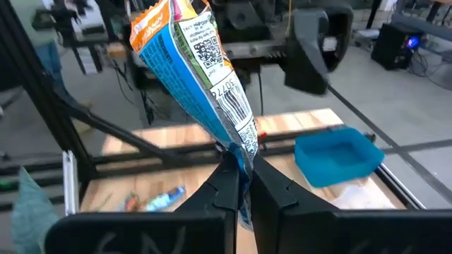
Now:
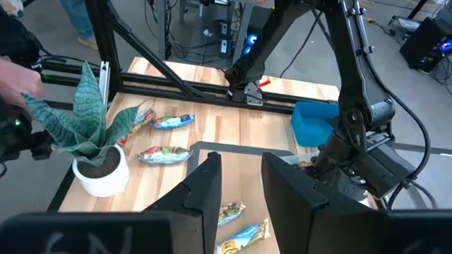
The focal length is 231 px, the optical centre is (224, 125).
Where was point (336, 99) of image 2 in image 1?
[336, 122]
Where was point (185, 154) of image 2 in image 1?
hidden
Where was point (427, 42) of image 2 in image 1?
[393, 44]
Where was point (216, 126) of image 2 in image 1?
hidden
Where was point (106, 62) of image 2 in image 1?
[69, 153]
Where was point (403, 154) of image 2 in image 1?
[418, 154]
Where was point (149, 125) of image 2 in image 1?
hidden
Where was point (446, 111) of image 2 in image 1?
[439, 101]
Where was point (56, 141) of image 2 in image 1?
out of view
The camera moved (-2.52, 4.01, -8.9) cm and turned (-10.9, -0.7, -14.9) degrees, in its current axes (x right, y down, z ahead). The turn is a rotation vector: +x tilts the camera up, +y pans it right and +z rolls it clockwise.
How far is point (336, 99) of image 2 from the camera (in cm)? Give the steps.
Same point in image 1: (336, 122)
Lens distortion: small
With the camera's turn undone = (336, 122) rotated by (10.9, 0.7, 14.9) degrees = (343, 108)
Parallax in y = 108 - 99 = 9 px, too small to triangulate
Estimated depth ≈ 83.5 cm
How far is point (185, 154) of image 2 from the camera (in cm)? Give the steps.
Same point in image 1: hidden, so can't triangulate
Estimated depth ≈ 56.3 cm
